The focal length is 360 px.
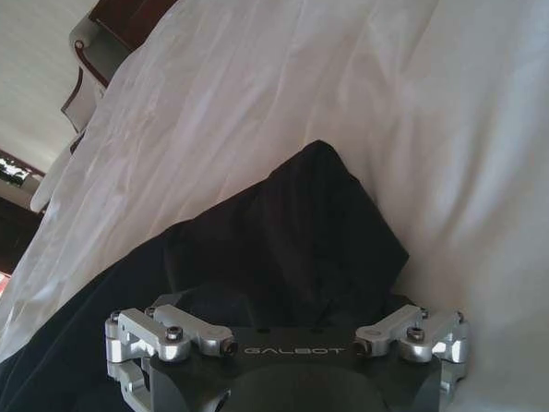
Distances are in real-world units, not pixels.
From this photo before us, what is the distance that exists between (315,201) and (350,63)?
15.2 centimetres

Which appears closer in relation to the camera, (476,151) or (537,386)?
(537,386)

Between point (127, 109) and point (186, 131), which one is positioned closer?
point (186, 131)

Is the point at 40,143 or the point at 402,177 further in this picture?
the point at 40,143

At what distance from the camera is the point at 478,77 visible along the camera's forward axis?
0.603 feet

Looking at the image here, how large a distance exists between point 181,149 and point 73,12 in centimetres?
339.7

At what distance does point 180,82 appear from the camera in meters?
0.653

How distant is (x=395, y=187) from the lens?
21.1 centimetres

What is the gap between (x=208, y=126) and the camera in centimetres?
45.2

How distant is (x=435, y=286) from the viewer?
0.548 ft

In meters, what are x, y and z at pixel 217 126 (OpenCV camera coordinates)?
(-0.069, -0.096, 0.437)

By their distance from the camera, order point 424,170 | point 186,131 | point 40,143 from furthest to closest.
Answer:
point 40,143 > point 186,131 > point 424,170

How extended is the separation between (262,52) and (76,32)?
2.709 meters

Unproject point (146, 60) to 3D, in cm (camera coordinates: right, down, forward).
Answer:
(-38.6, -43.8, 108.1)

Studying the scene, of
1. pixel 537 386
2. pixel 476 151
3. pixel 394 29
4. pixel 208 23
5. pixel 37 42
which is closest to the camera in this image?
pixel 537 386

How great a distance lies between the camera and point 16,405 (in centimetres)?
28.6

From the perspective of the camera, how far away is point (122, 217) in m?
0.493

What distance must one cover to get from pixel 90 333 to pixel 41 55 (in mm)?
3838

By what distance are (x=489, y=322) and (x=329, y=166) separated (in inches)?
5.35

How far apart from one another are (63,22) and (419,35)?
146.93 inches

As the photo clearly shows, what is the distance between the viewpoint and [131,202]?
49.9 cm

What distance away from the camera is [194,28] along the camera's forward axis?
824mm

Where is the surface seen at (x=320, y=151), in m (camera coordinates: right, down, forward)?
(0.032, -0.038, 0.255)
